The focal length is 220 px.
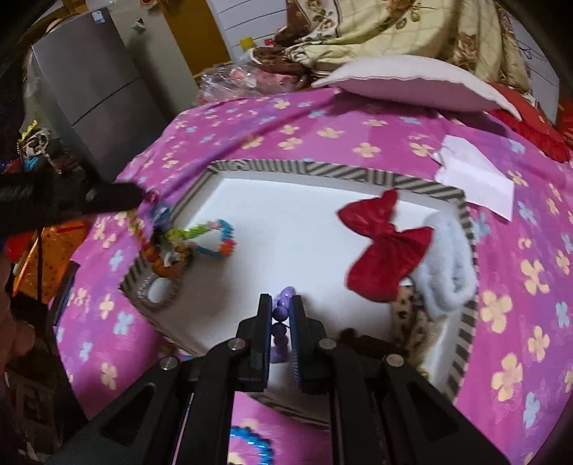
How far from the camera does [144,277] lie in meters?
0.240

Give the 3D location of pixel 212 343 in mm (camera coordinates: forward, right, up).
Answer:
(182, -59, -91)

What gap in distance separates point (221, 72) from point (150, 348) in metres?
0.945

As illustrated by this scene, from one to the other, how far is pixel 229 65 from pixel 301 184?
32.56 inches

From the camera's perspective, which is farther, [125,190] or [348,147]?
[348,147]

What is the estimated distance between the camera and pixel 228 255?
0.236 metres

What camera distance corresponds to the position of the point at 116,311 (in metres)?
0.240

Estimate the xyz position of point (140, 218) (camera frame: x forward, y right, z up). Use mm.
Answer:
(347, -251, 48)

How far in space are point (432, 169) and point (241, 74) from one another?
83.7 cm

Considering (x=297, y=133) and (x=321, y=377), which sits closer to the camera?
(x=321, y=377)

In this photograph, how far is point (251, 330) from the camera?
9.2 centimetres

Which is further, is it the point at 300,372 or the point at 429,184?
the point at 429,184

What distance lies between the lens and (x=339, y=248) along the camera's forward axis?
0.668 feet

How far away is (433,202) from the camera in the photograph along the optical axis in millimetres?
188

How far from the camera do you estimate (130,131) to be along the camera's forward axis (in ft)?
3.160

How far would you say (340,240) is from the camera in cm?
20.8

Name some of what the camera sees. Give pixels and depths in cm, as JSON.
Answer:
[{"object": "pink flower-print sheet", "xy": [358, 118], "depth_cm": 35.0}]

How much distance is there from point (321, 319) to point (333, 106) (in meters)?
0.443
